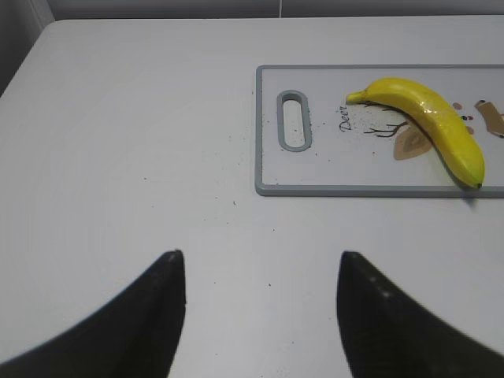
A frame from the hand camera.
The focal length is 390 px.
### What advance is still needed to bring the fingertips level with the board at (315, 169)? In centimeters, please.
31.0 centimeters along the approach axis.

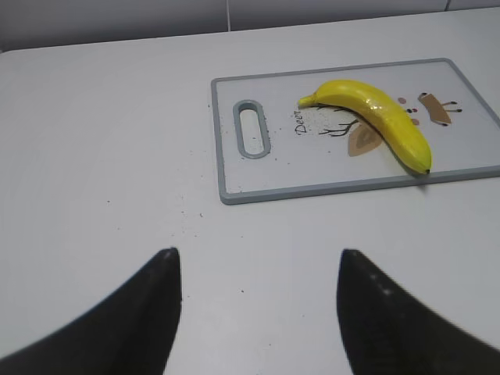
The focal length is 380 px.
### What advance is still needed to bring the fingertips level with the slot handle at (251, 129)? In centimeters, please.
38.7 centimeters along the approach axis.

